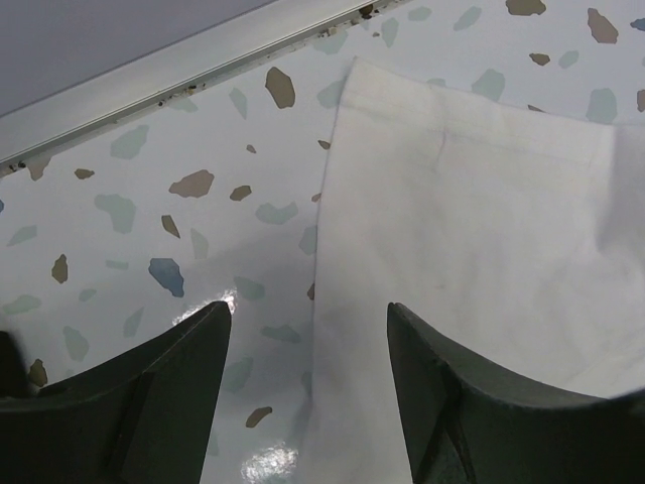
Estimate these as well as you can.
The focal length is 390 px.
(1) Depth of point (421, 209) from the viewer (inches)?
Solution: 7.4 in
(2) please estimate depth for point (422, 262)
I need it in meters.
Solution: 0.187 m
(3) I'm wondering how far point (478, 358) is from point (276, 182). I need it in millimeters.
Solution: 124 mm
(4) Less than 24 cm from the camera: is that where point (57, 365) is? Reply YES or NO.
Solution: YES
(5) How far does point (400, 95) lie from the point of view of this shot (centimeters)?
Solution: 18.8 cm
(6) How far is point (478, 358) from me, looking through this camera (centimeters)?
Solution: 9.2 cm
